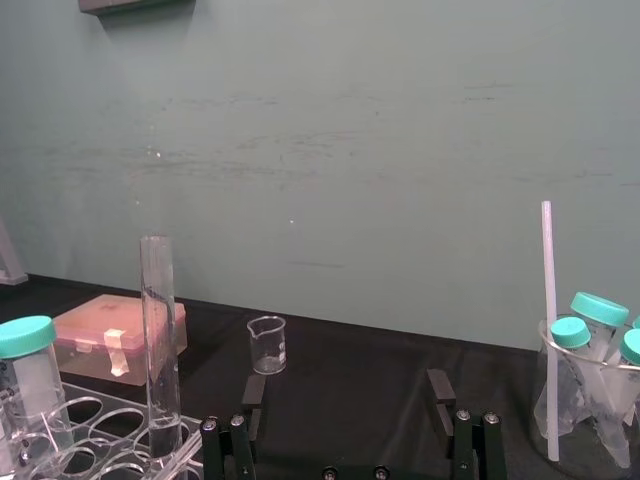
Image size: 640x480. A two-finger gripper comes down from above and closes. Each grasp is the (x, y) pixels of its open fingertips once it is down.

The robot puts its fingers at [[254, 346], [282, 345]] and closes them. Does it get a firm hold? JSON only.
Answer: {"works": false, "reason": "too_narrow"}

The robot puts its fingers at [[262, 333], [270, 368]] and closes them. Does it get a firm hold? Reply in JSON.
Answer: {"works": true}

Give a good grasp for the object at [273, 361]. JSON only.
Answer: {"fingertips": [[239, 352], [296, 346]]}

